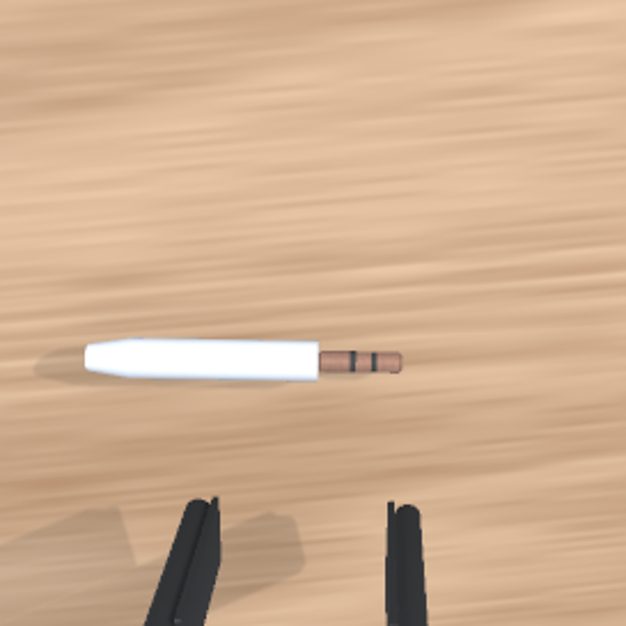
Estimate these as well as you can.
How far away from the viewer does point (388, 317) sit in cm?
15 cm
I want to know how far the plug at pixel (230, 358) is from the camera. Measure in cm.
14 cm
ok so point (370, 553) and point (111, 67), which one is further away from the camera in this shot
point (370, 553)
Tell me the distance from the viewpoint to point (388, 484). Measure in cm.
15 cm
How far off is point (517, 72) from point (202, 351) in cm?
7 cm
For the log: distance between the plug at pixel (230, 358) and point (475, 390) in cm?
4 cm
